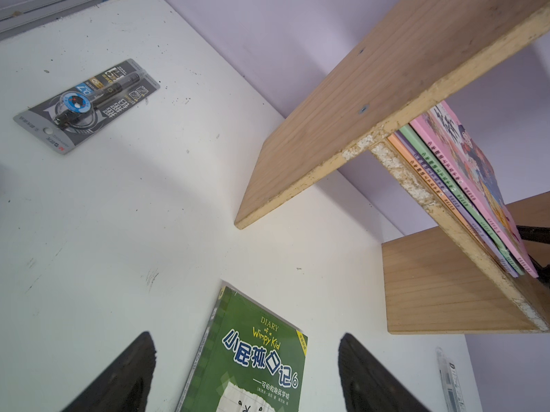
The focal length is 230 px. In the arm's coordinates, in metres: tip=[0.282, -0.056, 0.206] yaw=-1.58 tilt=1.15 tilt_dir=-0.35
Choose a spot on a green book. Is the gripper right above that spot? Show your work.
Green book: at (408, 132)
Going straight down, the gripper lands at: (131, 356)
Gap right in the picture ≈ 0.113 m
Gap up in the picture ≈ 0.138 m
Picture right, in the arm's axes = (cos(yaw), sin(yaw)) = (cos(-1.58), sin(-1.58)) = (-0.009, -1.000)
Picture up, in the arm's axes = (-sin(yaw), cos(yaw)) = (1.000, -0.009)
Move = gap right × picture right + gap up × picture up = 0.113 × (-0.009, -1.000) + 0.138 × (1.000, -0.009) = (0.137, -0.114) m
Goal = tip + move = (0.282, -0.056) + (0.137, -0.114) = (0.419, -0.170) m
Length of the move = √(0.137² + (-0.114)²) = 0.178 m
Lined up (within 0.02 m)? 0.178 ≥ 0.02, so no
